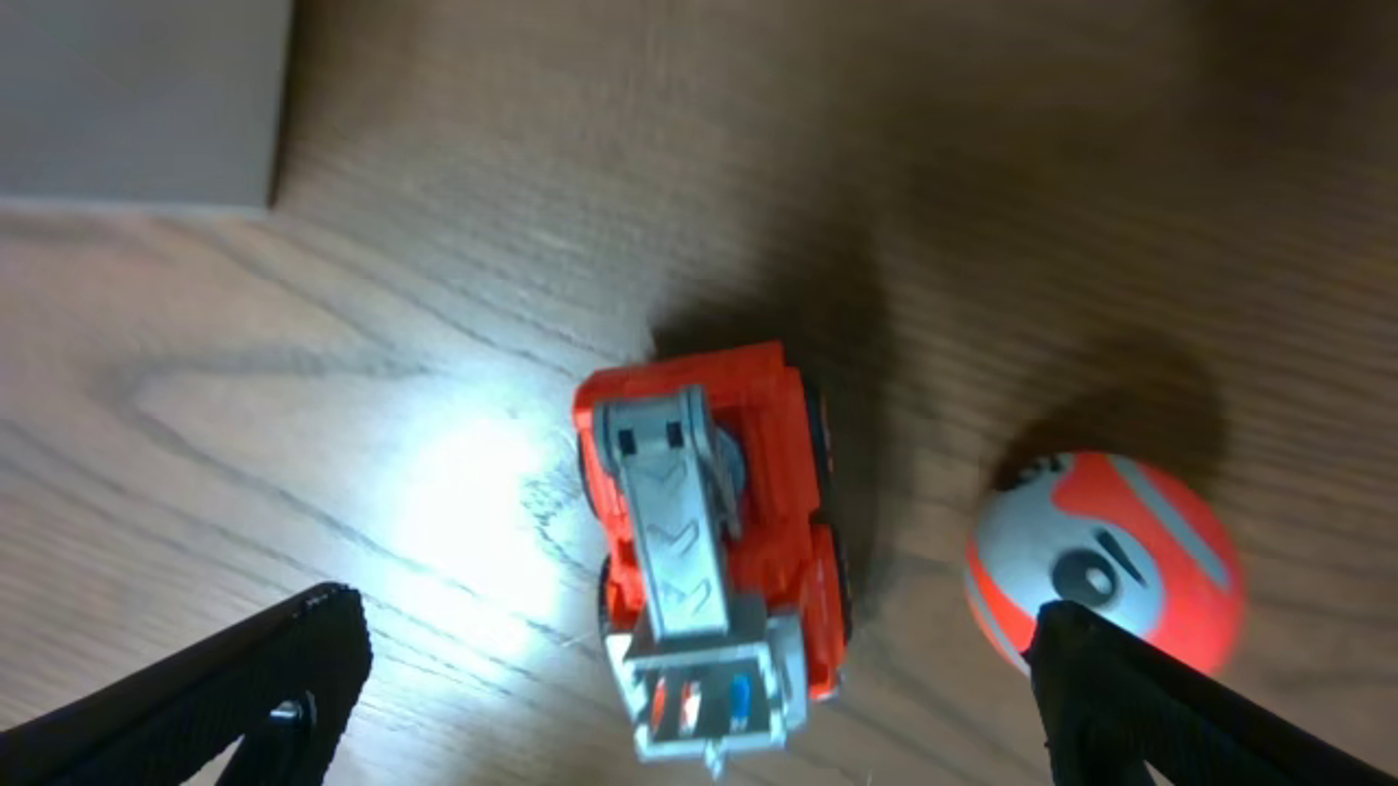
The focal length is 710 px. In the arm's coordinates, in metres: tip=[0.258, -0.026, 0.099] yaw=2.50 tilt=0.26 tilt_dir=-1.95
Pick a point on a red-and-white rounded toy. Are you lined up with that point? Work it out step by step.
Red-and-white rounded toy: at (1099, 536)
Going straight down, the gripper lands at: (703, 566)
Error right in the picture ~ 0.081 m
Error up in the picture ~ -0.005 m, ignoring height (the point only appears above the landing spot because of the viewpoint)
Picture right, in the arm's axes = (cos(yaw), sin(yaw)) = (cos(2.50), sin(2.50)) = (-0.801, 0.598)
Picture up, in the arm's axes = (-sin(yaw), cos(yaw)) = (-0.598, -0.801)
Move = error right * picture right + error up * picture up = 0.081 * (-0.801, 0.598) + (-0.005) * (-0.598, -0.801) = (-0.062, 0.052) m
Target = tip + move = (0.258, -0.026) + (-0.062, 0.052) = (0.196, 0.026) m
Length of the move = sqrt((-0.062)**2 + 0.052**2) = 0.081 m
Lined up (within 0.02 m)? 0.081 >= 0.02, so no
